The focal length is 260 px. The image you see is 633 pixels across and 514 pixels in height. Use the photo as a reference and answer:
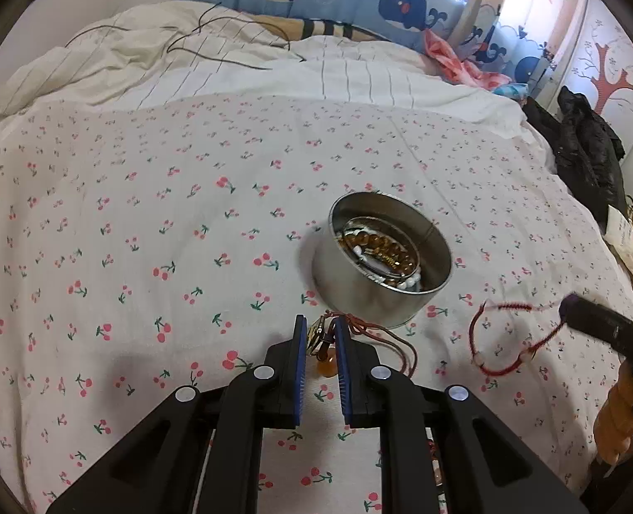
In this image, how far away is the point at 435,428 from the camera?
0.063 meters

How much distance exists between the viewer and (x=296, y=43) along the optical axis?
581mm

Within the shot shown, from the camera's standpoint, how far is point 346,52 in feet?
1.858

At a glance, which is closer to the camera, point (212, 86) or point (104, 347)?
point (104, 347)

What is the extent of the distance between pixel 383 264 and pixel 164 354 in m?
0.177

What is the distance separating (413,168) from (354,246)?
0.179m

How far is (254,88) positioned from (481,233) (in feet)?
1.378

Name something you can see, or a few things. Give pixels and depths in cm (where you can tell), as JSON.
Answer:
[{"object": "amber pendant", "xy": [326, 366]}, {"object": "brown cord necklace", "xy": [385, 341]}, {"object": "bed", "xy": [152, 237], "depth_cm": 17.1}, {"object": "tin", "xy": [360, 291], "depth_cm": 15.4}, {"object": "red string bracelet", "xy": [502, 341]}]

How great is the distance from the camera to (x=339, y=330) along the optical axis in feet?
0.348

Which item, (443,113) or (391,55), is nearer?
(443,113)

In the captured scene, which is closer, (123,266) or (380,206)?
(123,266)

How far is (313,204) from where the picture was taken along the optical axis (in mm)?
235

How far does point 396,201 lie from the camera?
0.205 metres

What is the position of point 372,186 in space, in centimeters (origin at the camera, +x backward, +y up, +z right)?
(-27.4, 7.9, 6.3)

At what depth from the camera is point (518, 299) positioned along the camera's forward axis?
21.1cm

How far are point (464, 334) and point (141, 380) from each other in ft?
0.796

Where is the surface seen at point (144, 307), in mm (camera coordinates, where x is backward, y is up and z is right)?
(-146, -35, -119)

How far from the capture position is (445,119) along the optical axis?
0.431 meters
